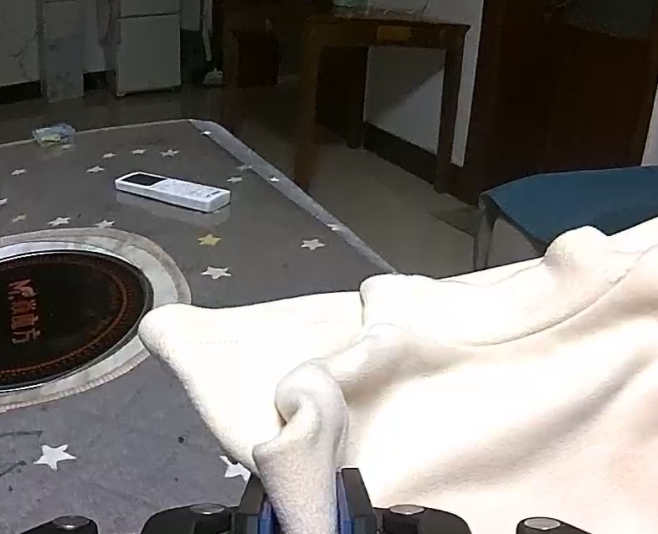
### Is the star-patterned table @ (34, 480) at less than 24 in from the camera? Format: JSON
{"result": true}

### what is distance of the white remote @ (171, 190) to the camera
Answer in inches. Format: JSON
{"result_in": 29.2}

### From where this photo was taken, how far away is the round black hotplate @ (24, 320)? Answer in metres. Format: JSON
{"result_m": 0.501}

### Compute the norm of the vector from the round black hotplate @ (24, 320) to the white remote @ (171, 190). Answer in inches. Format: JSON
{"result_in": 11.3}

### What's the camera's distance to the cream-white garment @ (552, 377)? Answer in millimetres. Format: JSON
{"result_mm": 183}

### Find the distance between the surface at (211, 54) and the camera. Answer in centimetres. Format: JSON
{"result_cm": 457.8}

